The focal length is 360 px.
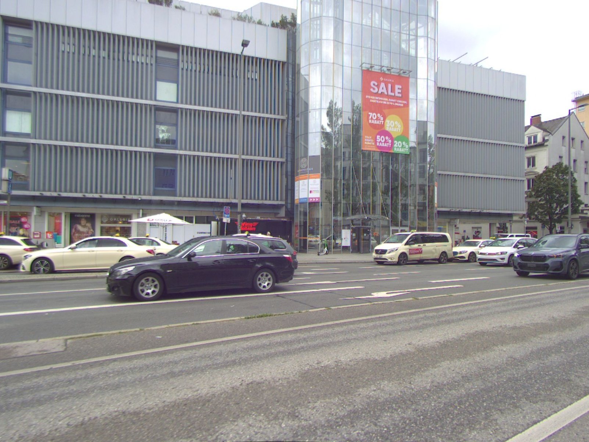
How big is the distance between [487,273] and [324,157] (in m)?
18.9

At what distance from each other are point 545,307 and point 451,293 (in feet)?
5.92

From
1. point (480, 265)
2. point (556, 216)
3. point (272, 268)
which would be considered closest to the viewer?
point (272, 268)

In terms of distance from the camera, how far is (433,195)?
3483 cm

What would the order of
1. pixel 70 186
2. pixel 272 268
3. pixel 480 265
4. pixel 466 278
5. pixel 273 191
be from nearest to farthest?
pixel 272 268 < pixel 466 278 < pixel 480 265 < pixel 70 186 < pixel 273 191

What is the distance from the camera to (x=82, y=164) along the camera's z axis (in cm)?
2889

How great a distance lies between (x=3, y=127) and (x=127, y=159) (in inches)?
369

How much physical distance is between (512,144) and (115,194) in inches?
1766

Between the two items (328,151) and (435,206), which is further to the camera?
(435,206)

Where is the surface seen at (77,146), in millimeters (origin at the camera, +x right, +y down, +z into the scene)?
(-17656, -5793, 28798)

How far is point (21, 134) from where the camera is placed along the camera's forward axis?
2738 centimetres

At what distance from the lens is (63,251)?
1330 cm

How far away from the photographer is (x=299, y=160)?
1227 inches

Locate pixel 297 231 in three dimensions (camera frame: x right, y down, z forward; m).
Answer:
(0.20, 0.89, 31.31)

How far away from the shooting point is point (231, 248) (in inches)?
370

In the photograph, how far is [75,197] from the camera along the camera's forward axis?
96.5ft

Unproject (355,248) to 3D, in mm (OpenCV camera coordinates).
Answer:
(5255, 2264, 31439)

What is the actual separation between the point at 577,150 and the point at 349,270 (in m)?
63.6

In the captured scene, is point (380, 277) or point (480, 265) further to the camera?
point (480, 265)

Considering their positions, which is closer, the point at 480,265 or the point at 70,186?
the point at 480,265

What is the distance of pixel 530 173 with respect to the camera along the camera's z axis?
5675cm

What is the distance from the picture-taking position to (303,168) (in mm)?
30720

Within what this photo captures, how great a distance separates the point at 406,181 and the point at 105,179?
2636cm
